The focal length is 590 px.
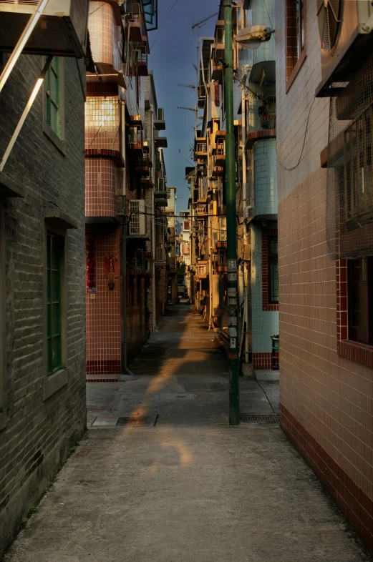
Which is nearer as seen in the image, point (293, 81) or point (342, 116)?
point (342, 116)

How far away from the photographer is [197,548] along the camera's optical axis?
5.13 metres

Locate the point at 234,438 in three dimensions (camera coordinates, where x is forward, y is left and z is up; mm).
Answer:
(9203, -743, -2447)

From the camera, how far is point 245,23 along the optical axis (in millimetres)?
16688

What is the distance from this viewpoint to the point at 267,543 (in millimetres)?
5242

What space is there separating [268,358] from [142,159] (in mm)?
10514

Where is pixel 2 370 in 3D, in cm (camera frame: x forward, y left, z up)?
(511, 158, -77)

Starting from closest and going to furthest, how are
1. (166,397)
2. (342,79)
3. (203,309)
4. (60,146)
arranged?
(342,79), (60,146), (166,397), (203,309)

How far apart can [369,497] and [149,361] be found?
14.9 meters

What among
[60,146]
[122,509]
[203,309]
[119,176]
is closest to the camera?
[122,509]

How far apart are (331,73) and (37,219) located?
355 centimetres

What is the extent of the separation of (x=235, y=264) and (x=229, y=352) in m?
1.57

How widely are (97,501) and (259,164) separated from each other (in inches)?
422

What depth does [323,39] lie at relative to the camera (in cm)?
485

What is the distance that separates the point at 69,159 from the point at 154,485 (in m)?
4.67

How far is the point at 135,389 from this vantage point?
14.1 metres

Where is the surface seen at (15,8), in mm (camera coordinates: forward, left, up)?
(4293, 1237, 1975)

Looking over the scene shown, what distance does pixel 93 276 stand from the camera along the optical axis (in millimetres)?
16078

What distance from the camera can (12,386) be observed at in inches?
214

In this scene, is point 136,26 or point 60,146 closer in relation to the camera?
point 60,146

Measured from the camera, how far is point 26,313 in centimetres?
600

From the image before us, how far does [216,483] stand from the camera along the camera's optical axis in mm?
6941

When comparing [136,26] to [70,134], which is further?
[136,26]
